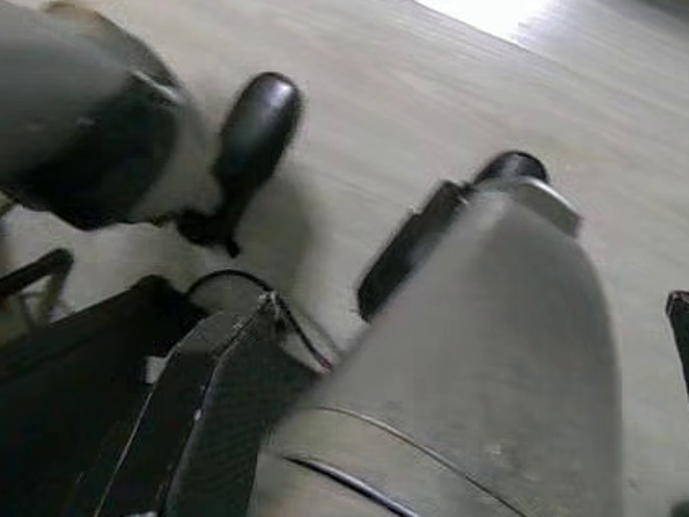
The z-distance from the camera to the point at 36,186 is 0.315 m.
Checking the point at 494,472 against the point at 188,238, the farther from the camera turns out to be the point at 188,238.
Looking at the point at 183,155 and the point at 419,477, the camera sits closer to the point at 419,477.
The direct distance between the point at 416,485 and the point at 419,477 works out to 0.002 m.
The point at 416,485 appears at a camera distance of 0.119 m.
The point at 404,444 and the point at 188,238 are 0.491 m apart.
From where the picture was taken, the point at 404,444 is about 0.125 m away.
